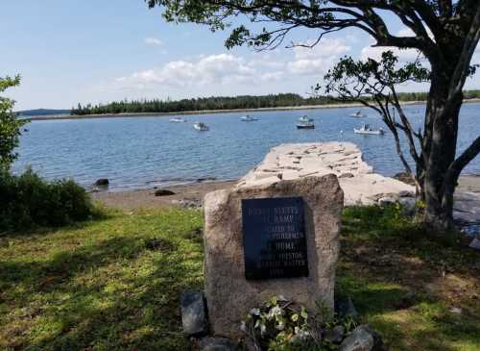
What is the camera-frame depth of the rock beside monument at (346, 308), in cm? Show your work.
Opposite edges: (335, 311), (356, 311)
Real size across the line of sight ≈ 24.9 cm
Apparent size = 356 - 335 = 21 px
Focal length ≈ 430 px
Distance from the camera = focal length * real size / apparent size = 430 * 24.9 / 21 = 509.9 cm
